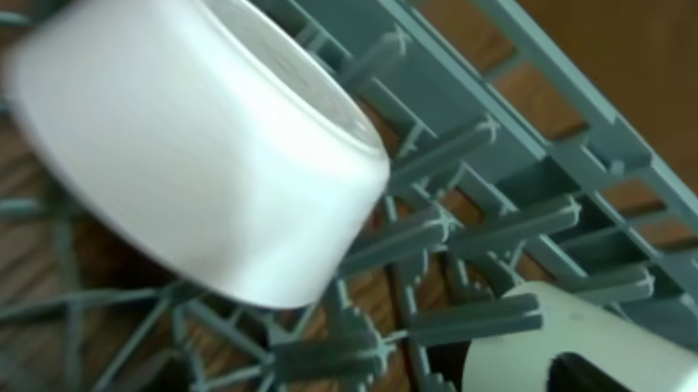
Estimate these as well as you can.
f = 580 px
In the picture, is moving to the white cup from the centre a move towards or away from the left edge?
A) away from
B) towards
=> A
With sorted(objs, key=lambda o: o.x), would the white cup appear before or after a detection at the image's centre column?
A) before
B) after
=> B
